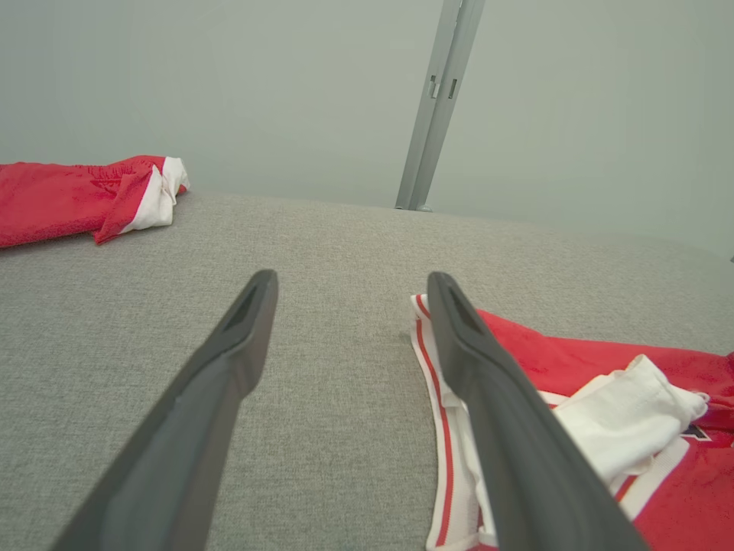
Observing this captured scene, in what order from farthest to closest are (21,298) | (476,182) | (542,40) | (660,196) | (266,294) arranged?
(660,196)
(476,182)
(542,40)
(21,298)
(266,294)

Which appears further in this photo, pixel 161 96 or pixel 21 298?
pixel 161 96

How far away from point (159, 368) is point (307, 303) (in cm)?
10.8

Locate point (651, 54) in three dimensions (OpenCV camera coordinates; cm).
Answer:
(55.5, -43.0, 72.5)

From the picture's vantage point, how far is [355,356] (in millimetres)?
247

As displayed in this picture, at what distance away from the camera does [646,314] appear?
363mm

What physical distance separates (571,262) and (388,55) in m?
0.47

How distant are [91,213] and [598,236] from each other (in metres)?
0.60

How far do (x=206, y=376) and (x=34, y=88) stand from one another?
796mm

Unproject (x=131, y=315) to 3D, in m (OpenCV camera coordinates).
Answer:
(-0.157, 0.027, 0.236)

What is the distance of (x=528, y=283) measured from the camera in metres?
0.36

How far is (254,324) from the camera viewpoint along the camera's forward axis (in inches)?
3.26

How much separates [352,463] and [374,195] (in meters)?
0.65

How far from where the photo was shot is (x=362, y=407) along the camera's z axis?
219 mm

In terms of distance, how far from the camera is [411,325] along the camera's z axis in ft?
0.91

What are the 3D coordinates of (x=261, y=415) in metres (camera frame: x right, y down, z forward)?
(-0.057, 0.076, 0.202)

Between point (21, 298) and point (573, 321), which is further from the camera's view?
point (573, 321)

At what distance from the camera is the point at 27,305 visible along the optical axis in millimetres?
226

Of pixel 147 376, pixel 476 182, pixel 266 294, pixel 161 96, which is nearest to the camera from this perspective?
pixel 266 294

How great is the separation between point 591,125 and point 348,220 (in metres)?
0.66

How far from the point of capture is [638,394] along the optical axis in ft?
0.69

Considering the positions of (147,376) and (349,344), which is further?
(349,344)

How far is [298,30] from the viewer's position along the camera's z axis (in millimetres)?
595
